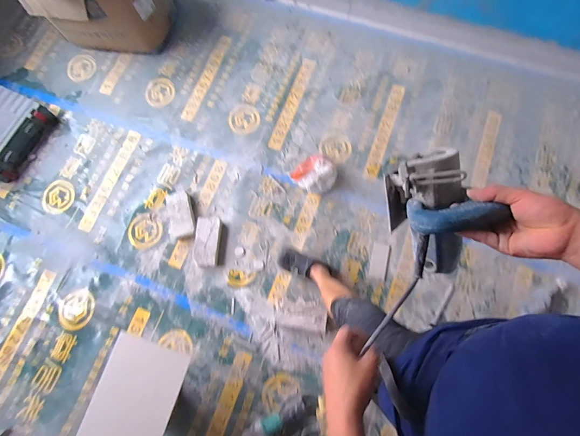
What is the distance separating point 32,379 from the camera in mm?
1285

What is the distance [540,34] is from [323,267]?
153.5 centimetres

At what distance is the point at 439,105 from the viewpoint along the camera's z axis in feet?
4.912

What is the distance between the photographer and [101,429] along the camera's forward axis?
3.384ft

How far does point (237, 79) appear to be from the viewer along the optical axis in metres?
1.616

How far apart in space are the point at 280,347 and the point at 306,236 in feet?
1.614

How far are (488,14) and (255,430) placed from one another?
82.29 inches

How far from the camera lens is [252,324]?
130.0 cm

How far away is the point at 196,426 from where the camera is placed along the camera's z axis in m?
1.233

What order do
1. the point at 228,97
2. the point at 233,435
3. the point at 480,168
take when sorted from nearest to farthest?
1. the point at 233,435
2. the point at 480,168
3. the point at 228,97

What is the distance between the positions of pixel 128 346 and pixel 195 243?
46.3 cm

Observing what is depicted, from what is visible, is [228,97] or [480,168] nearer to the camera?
[480,168]

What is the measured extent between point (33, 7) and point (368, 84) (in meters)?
1.668

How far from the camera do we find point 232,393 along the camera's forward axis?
1.234 metres

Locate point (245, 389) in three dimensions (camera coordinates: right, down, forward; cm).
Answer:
(-18.4, 71.1, 125.0)

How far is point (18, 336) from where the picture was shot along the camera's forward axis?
1318 millimetres

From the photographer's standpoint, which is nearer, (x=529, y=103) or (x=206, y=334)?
(x=206, y=334)

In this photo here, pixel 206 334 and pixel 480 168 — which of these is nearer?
pixel 206 334

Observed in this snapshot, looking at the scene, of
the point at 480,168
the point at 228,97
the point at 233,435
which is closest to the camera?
the point at 233,435

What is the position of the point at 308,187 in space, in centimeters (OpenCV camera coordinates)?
(8.2, -13.8, 136.4)

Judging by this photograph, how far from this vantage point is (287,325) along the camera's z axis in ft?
4.178

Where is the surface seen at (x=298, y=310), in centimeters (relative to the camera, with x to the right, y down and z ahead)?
(3.8, 38.8, 127.3)

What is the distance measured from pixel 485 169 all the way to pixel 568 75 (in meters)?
0.655
